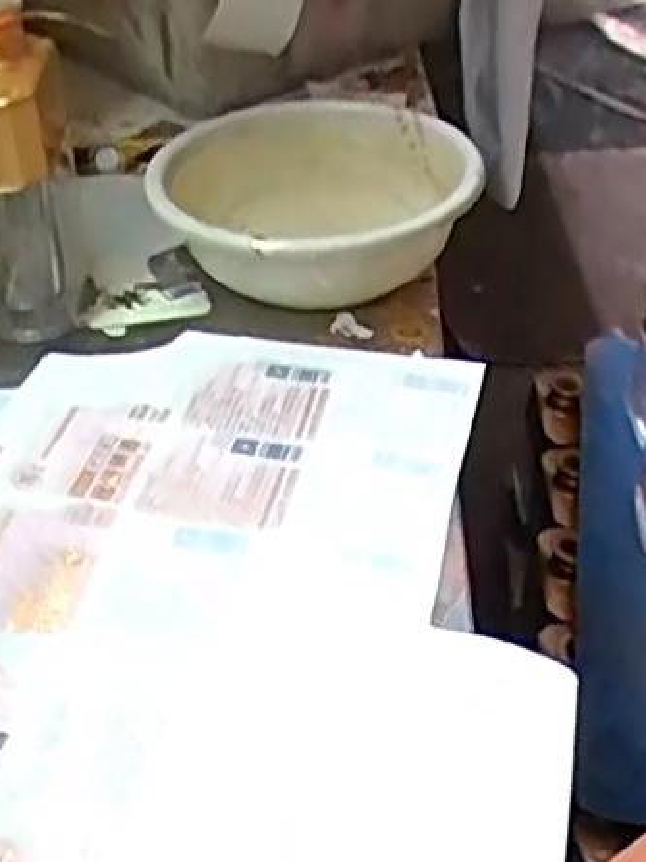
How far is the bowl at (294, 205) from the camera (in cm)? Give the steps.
Edge pixels: (144, 190), (483, 190)
Real size ≈ 20.6 cm
Size in the image = 483 - 144 = 339 px
Focal length ≈ 1130 px
Depth = focal length × real size / size in the image = 1130 × 20.6 / 339 = 68.7 cm
